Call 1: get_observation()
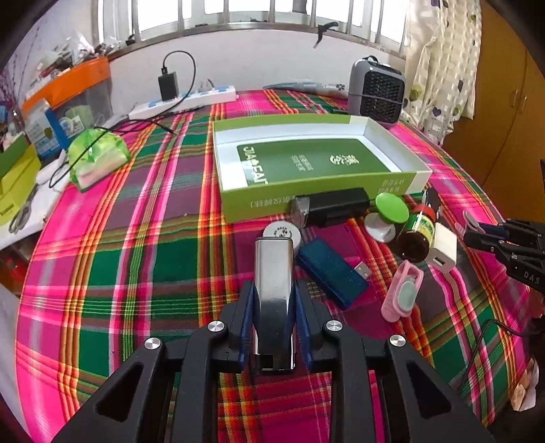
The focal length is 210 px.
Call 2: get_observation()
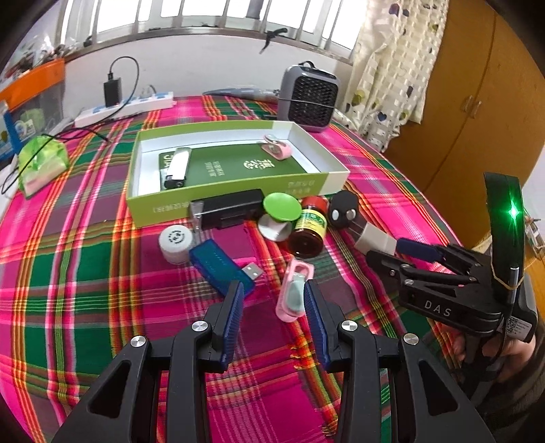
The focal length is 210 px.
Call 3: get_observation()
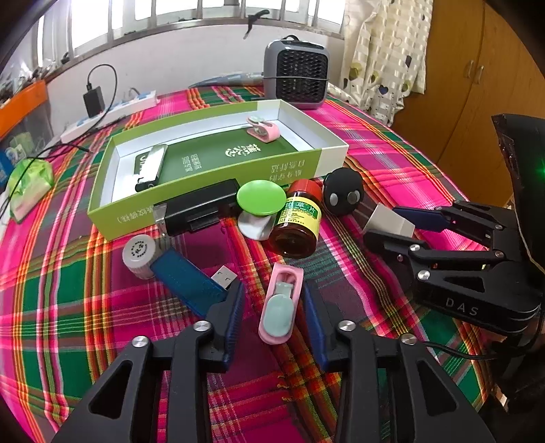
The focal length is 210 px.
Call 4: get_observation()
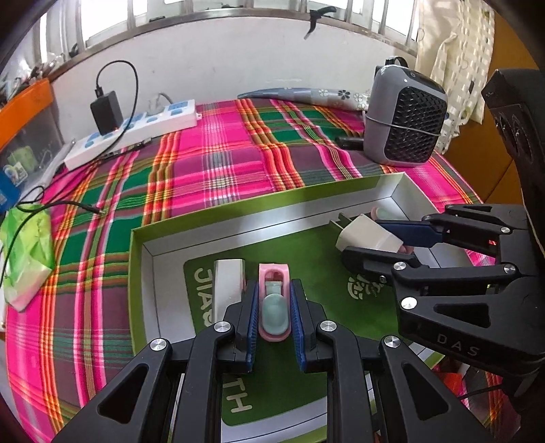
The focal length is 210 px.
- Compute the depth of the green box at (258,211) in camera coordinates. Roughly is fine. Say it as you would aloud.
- Fifteen centimetres
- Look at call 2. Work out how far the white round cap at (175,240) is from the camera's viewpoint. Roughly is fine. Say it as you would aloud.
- Fifteen centimetres
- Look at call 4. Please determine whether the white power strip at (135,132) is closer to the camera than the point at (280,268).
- No
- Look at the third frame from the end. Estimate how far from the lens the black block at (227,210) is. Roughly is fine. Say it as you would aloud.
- Seventeen centimetres
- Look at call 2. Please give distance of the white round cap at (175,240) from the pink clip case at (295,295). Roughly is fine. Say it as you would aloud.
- Nine centimetres
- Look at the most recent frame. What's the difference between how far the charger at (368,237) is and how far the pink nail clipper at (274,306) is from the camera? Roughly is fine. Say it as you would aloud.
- Three centimetres
